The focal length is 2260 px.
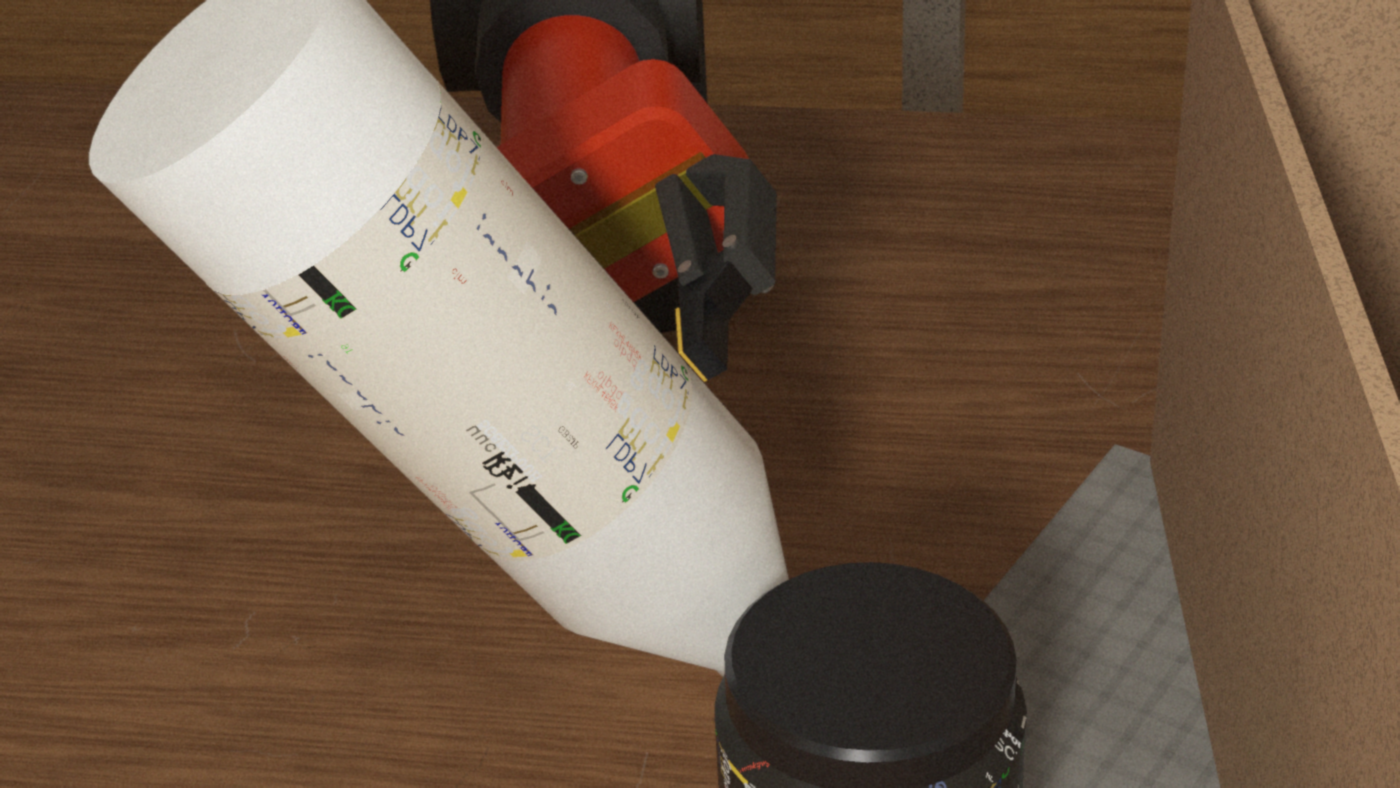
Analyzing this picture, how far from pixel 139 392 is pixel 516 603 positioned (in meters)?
0.217

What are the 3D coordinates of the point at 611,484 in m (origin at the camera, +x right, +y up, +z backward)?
(-0.023, -0.023, -0.585)

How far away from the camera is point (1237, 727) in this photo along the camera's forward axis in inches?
27.30

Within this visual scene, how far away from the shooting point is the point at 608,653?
2.592ft

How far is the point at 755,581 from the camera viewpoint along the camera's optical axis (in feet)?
2.064

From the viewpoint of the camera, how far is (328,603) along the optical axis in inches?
32.22

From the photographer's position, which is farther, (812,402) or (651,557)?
(812,402)

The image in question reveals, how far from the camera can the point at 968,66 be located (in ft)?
8.966

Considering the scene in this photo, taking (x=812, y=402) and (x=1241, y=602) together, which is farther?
(x=812, y=402)

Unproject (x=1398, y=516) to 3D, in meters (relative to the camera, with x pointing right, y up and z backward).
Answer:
(0.154, -0.027, -0.497)

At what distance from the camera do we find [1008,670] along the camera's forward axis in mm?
577

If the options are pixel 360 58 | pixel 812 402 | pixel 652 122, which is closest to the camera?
pixel 360 58

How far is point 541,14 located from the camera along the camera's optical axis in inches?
29.88

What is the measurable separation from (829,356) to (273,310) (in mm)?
417

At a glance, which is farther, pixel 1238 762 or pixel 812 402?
pixel 812 402

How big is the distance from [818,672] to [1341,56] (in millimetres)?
312

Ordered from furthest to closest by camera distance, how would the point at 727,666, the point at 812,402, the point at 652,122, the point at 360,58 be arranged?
1. the point at 812,402
2. the point at 652,122
3. the point at 727,666
4. the point at 360,58

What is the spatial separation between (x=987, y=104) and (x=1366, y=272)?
6.163ft

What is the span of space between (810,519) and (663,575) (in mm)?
246

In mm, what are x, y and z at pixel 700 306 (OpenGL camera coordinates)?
(0, 24, -621)

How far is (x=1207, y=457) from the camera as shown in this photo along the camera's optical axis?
73.7cm

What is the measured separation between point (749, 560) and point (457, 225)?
5.39 inches

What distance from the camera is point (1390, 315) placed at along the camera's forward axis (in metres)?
0.813
